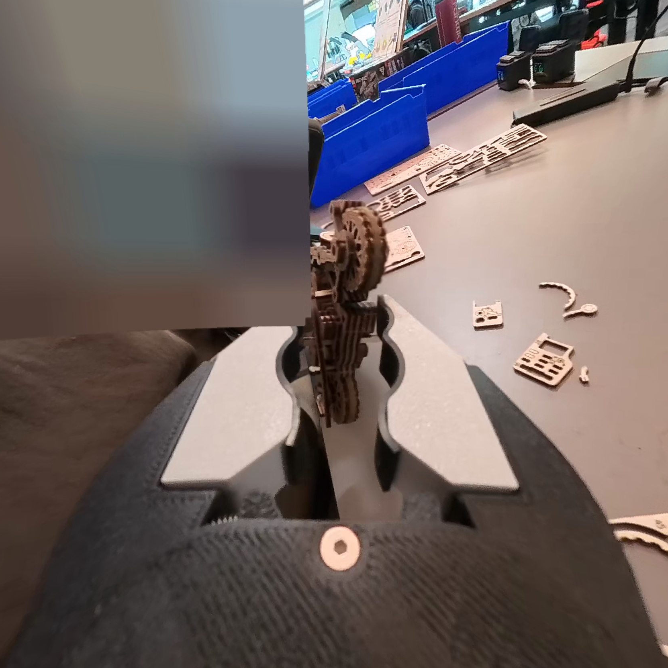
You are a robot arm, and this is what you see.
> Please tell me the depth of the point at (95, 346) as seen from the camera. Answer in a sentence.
The z-distance from the camera to the point at (95, 346) is 221 mm.
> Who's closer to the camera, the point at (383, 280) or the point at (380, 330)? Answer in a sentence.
Between the point at (383, 280) and the point at (380, 330), the one more in the foreground is the point at (380, 330).
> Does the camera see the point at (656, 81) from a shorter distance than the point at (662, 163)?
No
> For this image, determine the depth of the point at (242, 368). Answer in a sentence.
The photo places the point at (242, 368) at a depth of 92 mm.
